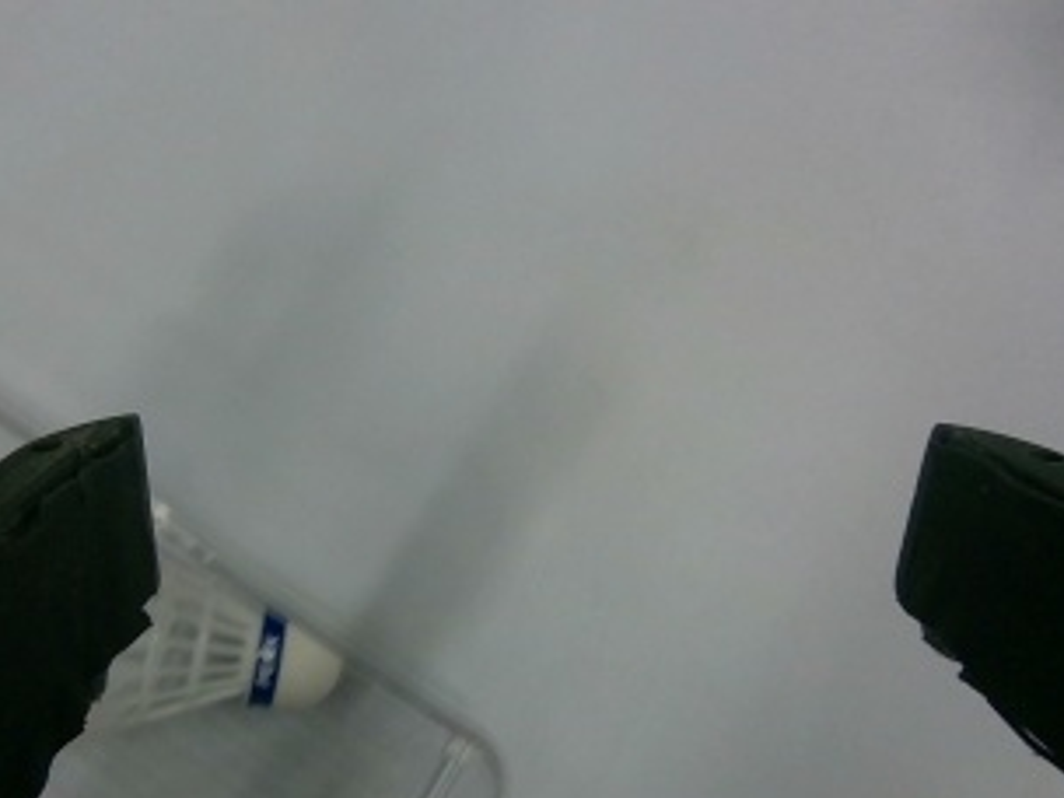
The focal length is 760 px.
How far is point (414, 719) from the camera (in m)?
0.214
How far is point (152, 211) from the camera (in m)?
0.246
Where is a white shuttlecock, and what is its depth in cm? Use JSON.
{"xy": [222, 652], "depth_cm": 21.5}
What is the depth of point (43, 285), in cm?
23.9
